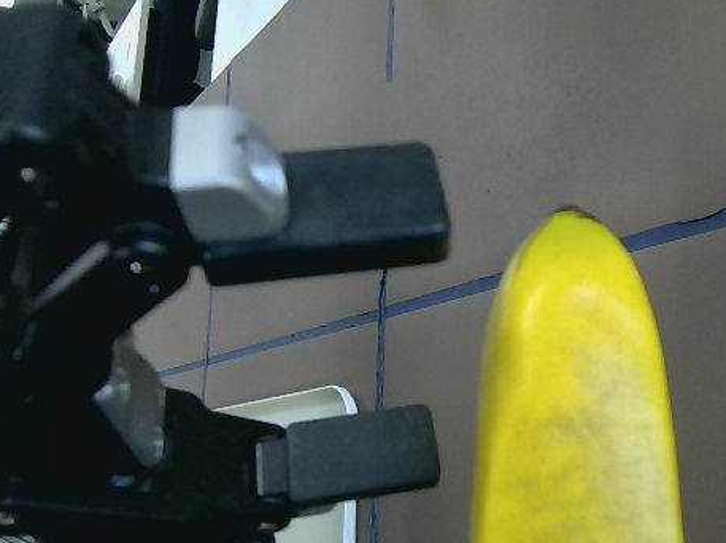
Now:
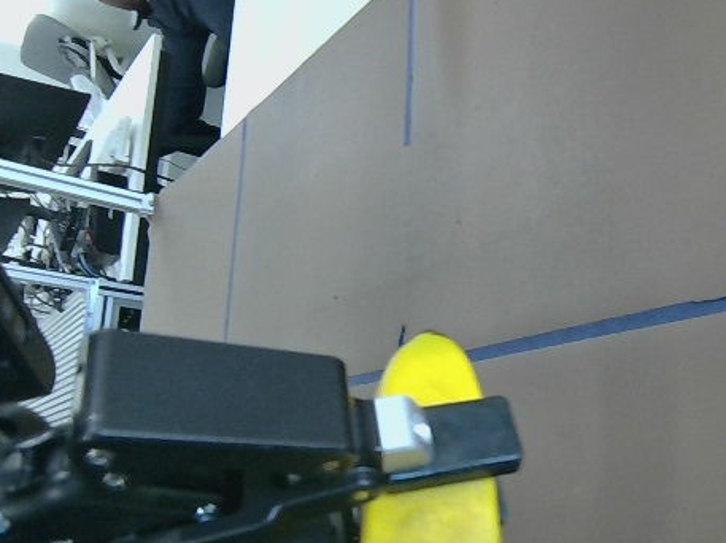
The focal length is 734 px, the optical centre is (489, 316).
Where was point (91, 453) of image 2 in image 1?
moved
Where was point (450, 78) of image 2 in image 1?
[432, 7]
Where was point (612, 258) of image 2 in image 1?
[596, 182]
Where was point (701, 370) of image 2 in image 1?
[687, 294]
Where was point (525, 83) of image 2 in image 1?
[508, 6]
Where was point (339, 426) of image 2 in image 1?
moved
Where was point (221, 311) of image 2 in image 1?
hidden
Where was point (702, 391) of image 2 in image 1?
[688, 315]
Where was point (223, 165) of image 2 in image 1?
hidden
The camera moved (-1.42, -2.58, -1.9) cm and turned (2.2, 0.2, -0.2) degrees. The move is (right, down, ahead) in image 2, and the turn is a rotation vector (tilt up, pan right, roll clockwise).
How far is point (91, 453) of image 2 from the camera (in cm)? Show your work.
In image 1: it moved, so can't triangulate
Estimated depth ≈ 16.4 cm
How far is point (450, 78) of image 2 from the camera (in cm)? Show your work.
In image 1: (432, 7)
Lens distortion: small
Without the rotation = (432, 7) rotated by (-2.2, -0.2, 0.2) degrees = (431, 39)
Parallax in y = 39 - 78 = -39 px
Pixels from centre = 39 - 316 = -277 px
Depth = (focal length × move down - pixels from centre × move ahead) / parallax = (734 × (-2.58) - (-277) × (-1.9)) / (-39) = (-1893.72 - 526.3) / (-39) = -2420.02 / (-39) = 62.1 cm
